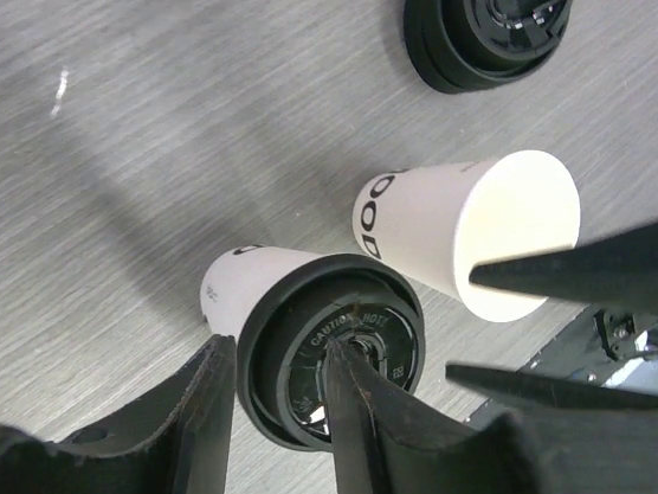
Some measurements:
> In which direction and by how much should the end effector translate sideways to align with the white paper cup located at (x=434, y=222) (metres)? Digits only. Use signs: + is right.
0.075
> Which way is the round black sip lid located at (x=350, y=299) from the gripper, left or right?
right
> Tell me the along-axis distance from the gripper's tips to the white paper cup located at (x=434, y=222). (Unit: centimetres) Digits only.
8.8
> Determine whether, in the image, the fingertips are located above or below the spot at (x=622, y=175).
below
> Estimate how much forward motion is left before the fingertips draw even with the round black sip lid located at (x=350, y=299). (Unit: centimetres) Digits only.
2.8
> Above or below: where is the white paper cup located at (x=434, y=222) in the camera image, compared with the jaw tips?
above
